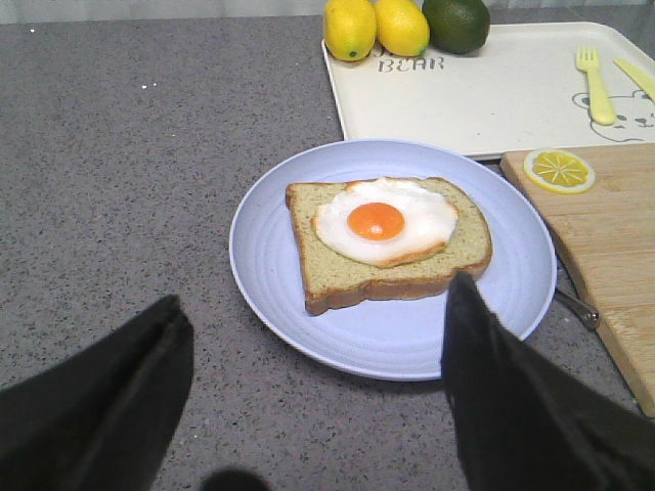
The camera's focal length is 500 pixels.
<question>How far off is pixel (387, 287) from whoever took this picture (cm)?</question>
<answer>33.9 centimetres or so.</answer>
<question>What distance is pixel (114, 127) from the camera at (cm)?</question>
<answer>It's 49.9 centimetres away.</answer>
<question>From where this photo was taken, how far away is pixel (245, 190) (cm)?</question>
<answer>I'd say 43.6 centimetres.</answer>
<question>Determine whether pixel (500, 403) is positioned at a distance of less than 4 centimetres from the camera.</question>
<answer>Nope</answer>
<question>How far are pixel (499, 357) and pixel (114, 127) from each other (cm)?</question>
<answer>Close to 49.0 centimetres.</answer>
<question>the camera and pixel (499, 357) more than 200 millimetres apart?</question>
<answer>Nope</answer>
